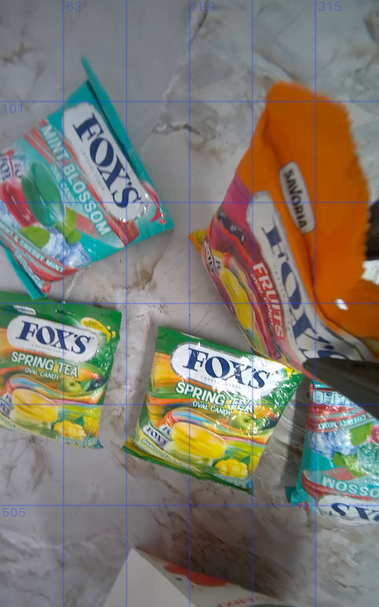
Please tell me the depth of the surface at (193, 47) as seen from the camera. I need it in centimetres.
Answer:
Estimated at 19.0 cm.
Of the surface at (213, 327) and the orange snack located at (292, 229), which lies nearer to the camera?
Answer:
The orange snack located at (292, 229) is the nearer one.
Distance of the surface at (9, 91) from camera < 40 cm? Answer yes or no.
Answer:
Yes.
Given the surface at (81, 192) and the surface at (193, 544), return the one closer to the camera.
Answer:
The surface at (81, 192) is nearer.
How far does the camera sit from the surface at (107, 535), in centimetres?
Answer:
Somewhere near 29.0 cm.
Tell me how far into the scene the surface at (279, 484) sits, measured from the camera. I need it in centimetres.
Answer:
24.6 cm.
